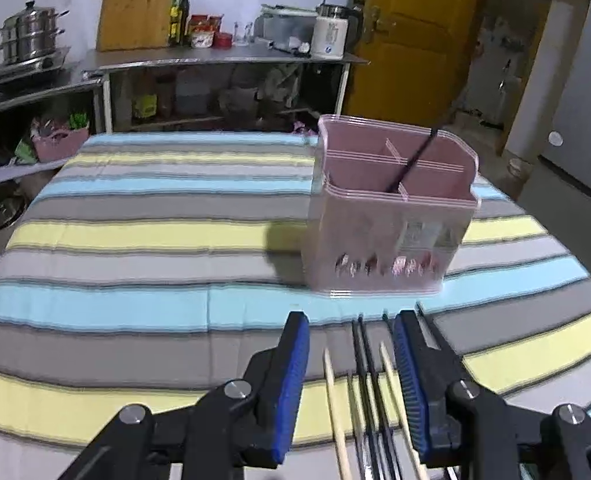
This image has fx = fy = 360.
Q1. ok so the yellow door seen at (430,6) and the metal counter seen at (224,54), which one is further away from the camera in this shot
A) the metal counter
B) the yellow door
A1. B)

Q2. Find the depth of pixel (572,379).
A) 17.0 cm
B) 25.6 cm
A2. B)

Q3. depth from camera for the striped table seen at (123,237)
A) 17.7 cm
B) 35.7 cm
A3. B)

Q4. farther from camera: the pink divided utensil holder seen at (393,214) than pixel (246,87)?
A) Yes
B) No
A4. B)

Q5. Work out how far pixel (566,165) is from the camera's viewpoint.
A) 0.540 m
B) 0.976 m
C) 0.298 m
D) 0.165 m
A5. B)

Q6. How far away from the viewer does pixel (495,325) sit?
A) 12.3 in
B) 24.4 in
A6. A)

